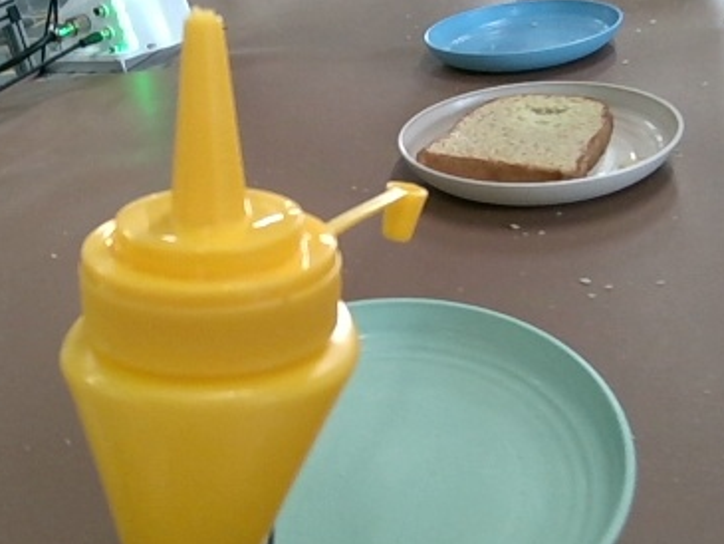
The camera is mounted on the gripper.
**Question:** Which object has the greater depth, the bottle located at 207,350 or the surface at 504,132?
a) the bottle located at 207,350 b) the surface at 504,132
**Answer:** b

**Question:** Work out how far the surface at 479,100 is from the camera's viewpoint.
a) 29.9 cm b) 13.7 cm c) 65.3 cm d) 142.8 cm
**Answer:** c

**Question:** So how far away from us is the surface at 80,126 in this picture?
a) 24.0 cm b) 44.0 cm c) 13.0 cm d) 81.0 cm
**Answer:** d

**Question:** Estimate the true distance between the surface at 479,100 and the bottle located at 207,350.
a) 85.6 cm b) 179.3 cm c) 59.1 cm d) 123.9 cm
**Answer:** c

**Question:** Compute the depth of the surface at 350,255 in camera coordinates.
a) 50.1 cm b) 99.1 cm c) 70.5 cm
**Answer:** a

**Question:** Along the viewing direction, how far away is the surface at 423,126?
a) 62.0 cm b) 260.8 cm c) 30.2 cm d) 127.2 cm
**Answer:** a

